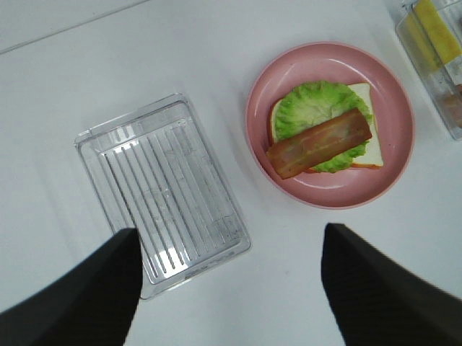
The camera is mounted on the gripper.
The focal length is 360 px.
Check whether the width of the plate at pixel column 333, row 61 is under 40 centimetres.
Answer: Yep.
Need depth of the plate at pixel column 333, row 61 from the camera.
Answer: 46.5 centimetres.
